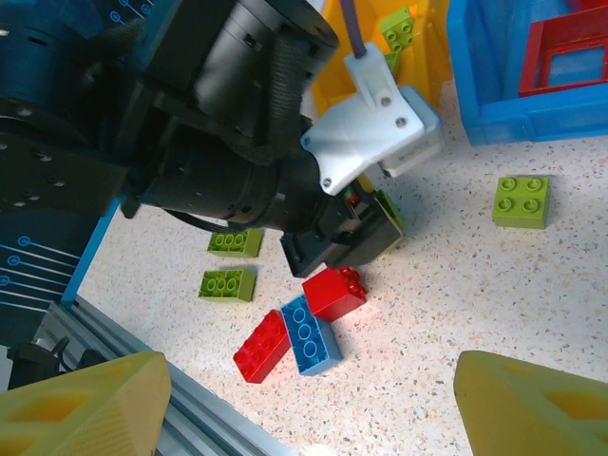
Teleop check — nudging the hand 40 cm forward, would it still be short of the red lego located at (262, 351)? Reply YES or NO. NO
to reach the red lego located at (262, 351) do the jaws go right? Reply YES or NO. NO
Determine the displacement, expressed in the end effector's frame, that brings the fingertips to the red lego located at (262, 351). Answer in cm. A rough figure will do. left: 4 cm, down: 17 cm, forward: 19 cm
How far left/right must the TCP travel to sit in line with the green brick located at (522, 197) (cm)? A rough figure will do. right: 15 cm
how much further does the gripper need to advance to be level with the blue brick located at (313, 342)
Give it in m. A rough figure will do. 0.17 m
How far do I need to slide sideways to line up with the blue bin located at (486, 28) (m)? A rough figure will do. right: 0.13 m
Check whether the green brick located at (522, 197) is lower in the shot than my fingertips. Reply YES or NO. NO
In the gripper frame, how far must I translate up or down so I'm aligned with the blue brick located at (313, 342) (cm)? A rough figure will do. down: 15 cm
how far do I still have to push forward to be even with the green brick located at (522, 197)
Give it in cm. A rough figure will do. 17 cm
